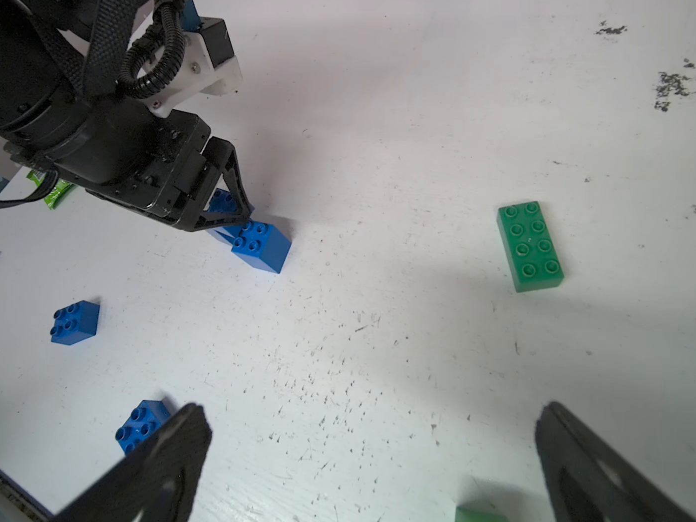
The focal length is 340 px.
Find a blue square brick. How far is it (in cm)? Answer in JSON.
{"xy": [259, 245], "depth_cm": 30.0}
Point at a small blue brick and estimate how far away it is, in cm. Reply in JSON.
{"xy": [76, 320], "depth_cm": 33.6}
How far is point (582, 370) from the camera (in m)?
0.23
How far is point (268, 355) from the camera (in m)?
0.29
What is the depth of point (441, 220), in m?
0.31
